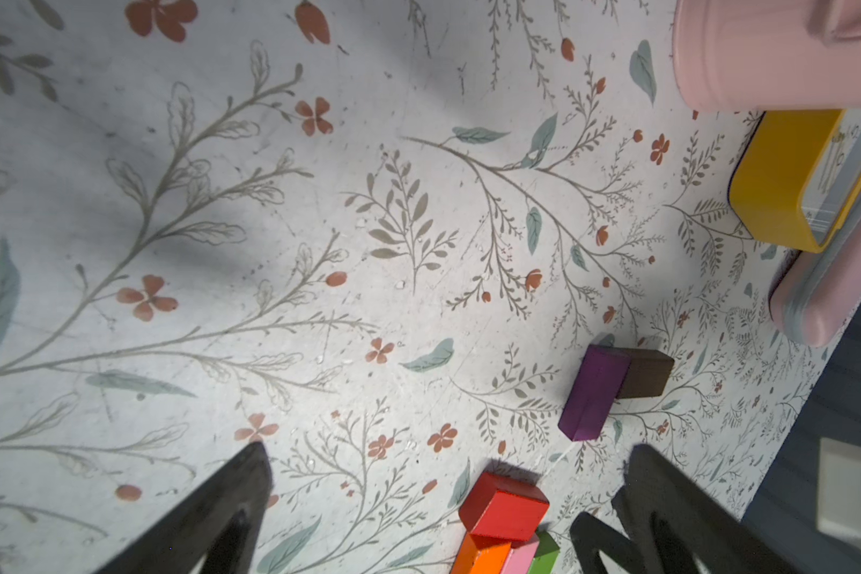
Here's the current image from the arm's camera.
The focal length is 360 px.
Question: Depth to the purple block at 603,366, please. Tell me briefly.
Answer: That's 226 millimetres.

Question: State whether the orange block at 481,556 appears left or right of the gripper. Tell me briefly.
Answer: Right.

Question: Side of the dark brown block at 650,368 with respect to the end effector: left or right? Tell me briefly.
Answer: For the dark brown block at 650,368, it's right.

Question: The red block at 503,509, relative to the gripper: left side or right side? Tell me briefly.
Answer: Easy: right.

Question: Relative to the gripper, how far over to the left or right is the purple block at 603,366? Reply in plain English.
Answer: 95 millimetres right to line up with the purple block at 603,366.

Question: what's the forward distance to the orange block at 481,556 from the fingertips along the approach axis
Tell me briefly.
Answer: Still 57 millimetres.

Question: How far away from the viewer does the red block at 503,509 sit? Tell me briefly.
Answer: Around 216 millimetres.

